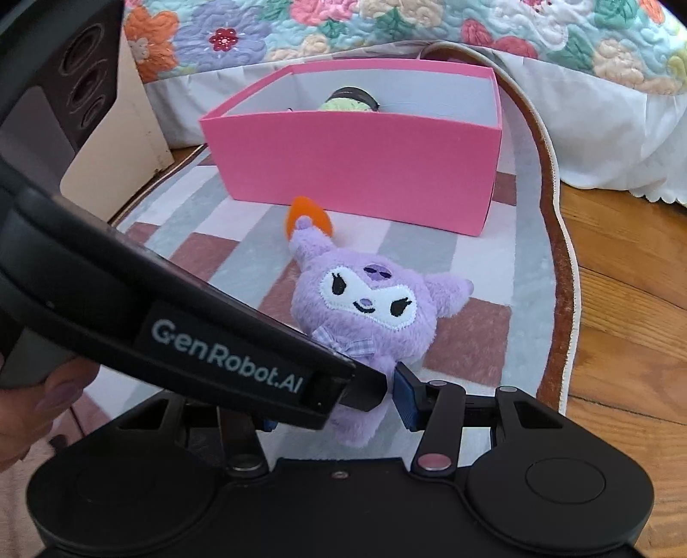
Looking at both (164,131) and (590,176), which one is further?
(164,131)

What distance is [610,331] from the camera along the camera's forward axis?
0.195 metres

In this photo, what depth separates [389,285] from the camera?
0.456 feet

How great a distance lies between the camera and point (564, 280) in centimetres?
22.5

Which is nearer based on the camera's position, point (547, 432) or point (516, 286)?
point (547, 432)

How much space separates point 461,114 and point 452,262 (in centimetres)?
23.2

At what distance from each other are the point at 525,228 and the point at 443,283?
188mm

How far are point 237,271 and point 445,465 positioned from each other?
0.251 m

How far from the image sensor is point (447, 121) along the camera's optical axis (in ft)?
0.618

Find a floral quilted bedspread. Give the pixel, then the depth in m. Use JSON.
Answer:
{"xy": [386, 25], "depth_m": 0.312}

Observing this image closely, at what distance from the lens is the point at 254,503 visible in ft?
0.153

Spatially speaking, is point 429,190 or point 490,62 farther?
point 490,62

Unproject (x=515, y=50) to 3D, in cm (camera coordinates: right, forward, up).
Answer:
(20.2, 24.4, 28.6)

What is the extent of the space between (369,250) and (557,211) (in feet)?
0.707

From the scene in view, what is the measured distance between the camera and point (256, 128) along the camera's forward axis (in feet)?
0.823

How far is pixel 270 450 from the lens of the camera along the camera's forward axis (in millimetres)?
178

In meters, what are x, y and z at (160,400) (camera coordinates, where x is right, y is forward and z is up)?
(-0.051, 0.078, -0.029)

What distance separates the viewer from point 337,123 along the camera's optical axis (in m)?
0.222
